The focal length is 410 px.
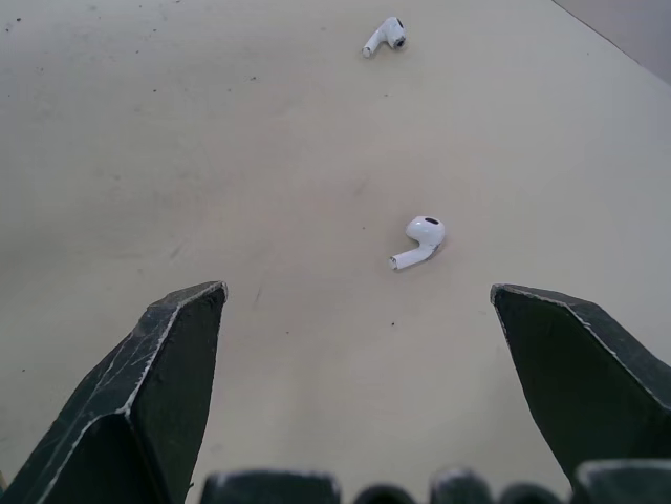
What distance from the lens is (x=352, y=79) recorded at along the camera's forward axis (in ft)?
0.731

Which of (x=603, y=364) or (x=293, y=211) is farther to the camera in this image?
(x=293, y=211)

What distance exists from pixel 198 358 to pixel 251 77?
0.175 metres

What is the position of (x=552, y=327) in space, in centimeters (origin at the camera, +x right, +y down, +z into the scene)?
(4.1, 1.4, 7.9)

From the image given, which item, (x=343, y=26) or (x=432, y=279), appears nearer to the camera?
(x=432, y=279)

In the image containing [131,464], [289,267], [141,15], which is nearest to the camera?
[131,464]

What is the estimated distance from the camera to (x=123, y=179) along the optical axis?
181 millimetres

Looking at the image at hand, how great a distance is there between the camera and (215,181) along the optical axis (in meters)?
0.185

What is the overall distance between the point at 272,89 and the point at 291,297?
115 mm

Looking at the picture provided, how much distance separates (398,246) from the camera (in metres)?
0.178

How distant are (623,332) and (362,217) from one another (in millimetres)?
124

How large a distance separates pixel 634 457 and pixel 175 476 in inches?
2.87

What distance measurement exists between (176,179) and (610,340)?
173 mm

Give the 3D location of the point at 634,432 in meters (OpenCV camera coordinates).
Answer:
(0.045, 0.027, 0.061)

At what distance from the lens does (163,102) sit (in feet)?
0.660

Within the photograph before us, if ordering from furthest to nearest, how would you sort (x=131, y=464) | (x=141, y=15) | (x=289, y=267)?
1. (x=141, y=15)
2. (x=289, y=267)
3. (x=131, y=464)

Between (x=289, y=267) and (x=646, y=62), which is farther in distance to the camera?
(x=646, y=62)

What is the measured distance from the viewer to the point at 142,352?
0.065m

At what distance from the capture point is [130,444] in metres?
0.058

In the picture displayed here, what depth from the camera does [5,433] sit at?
134mm

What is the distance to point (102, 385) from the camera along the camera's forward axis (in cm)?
6.0

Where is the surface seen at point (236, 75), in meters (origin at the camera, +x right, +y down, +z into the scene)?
(-0.054, -0.094, 0.214)
